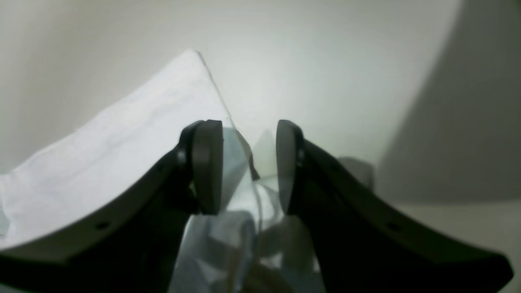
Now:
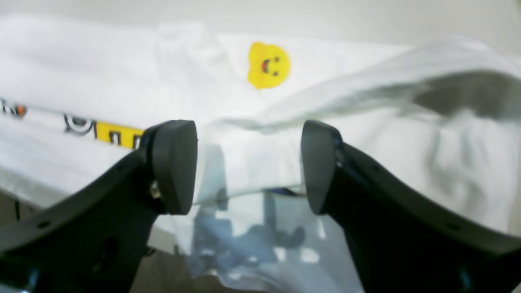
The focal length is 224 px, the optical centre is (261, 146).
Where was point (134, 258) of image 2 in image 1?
on the gripper
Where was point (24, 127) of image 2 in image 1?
out of view
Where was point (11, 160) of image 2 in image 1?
out of view
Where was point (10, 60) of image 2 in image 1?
out of view
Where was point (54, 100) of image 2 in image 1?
out of view
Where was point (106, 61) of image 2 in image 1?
out of view
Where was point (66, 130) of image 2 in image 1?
out of view
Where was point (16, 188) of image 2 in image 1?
out of view
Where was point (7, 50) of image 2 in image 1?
out of view
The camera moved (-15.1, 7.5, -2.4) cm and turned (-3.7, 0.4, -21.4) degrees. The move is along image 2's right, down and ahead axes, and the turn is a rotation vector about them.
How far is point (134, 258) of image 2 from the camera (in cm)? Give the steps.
Match in image 1: it moves with the camera, so can't triangulate
Depth ≈ 7.3 cm
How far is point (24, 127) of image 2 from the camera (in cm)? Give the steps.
Match in image 1: out of view, so can't triangulate
Depth ≈ 20.3 cm
